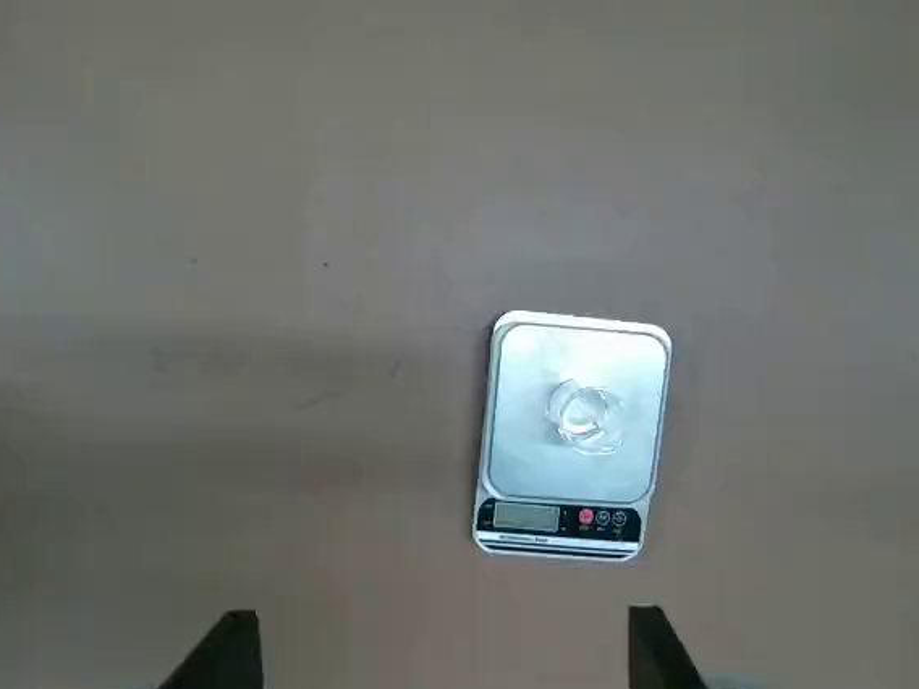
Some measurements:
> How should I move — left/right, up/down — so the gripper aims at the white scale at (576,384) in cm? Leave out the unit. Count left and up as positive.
(-8.0, 2.0)
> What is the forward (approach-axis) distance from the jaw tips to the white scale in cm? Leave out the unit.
34.6
